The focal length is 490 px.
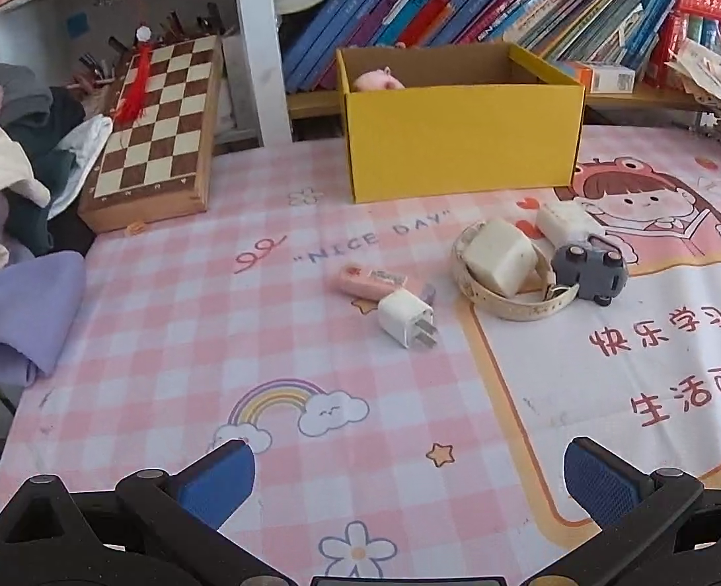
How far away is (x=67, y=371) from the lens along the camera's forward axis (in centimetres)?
35.4

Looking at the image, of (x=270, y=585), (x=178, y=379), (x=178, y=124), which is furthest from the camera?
(x=178, y=124)

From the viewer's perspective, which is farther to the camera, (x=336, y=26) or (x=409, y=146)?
(x=336, y=26)

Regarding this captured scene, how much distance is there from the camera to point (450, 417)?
0.293m

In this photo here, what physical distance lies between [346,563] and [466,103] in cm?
39.2

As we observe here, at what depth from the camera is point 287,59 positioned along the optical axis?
651mm

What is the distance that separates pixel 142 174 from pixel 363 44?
0.360 metres

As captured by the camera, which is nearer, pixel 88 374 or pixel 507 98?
pixel 88 374

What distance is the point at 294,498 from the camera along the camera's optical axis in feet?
0.855

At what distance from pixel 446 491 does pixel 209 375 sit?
0.601 ft

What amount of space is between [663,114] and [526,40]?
260 millimetres

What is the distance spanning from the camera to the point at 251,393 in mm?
323

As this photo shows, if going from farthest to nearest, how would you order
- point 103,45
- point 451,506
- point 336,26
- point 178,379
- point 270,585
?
point 103,45 → point 336,26 → point 178,379 → point 451,506 → point 270,585

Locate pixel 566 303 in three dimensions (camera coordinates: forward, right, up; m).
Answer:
(0.353, 0.156, -0.007)

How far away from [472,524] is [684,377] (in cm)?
19.0

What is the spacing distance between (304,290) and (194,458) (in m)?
0.167

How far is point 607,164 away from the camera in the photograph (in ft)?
1.789

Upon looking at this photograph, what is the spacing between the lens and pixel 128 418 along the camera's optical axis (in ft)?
1.029

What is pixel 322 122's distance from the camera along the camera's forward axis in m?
0.663

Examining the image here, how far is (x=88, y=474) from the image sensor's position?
0.914 ft

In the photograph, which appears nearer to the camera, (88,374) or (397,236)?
(88,374)

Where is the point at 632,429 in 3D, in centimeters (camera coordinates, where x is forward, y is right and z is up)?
(26.7, 16.9, -8.4)

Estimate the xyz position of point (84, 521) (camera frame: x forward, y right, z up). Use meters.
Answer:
(0.071, -0.050, -0.039)
